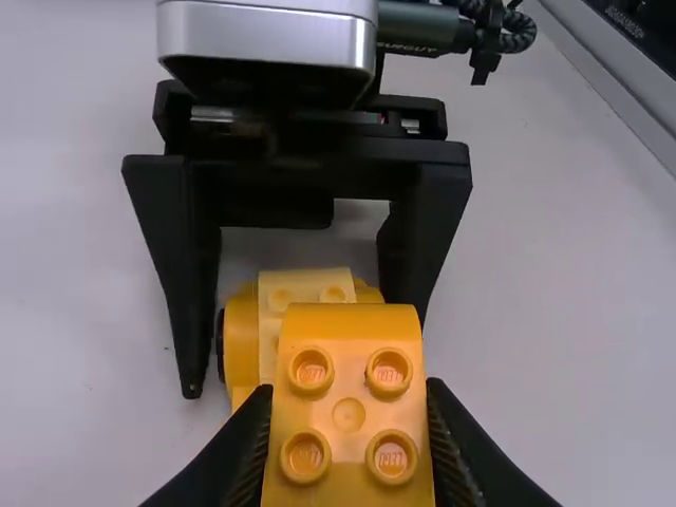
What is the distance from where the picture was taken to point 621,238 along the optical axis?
230mm

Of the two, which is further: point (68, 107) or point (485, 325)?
point (68, 107)

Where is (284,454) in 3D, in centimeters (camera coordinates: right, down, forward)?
(-1.1, 3.5, 7.3)

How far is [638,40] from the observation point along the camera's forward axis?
30.1 centimetres

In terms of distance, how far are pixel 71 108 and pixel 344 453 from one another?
0.268 meters

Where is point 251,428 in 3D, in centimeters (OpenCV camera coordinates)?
(-1.7, 3.0, 7.1)

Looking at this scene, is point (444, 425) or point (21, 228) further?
point (21, 228)

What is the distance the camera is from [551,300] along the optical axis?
0.196 meters

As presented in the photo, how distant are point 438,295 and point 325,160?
8.9 cm

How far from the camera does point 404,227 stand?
14.8 centimetres

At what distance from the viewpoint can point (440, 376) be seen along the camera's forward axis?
16.5cm

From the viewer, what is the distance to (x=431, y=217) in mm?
136

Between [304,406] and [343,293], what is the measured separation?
5.9cm

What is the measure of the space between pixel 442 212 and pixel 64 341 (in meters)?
0.148

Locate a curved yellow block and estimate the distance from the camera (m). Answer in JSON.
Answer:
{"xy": [349, 415], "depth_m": 0.079}

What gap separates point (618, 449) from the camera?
0.155 metres

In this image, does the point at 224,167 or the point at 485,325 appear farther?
the point at 485,325

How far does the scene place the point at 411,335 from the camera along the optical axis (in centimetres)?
8.9
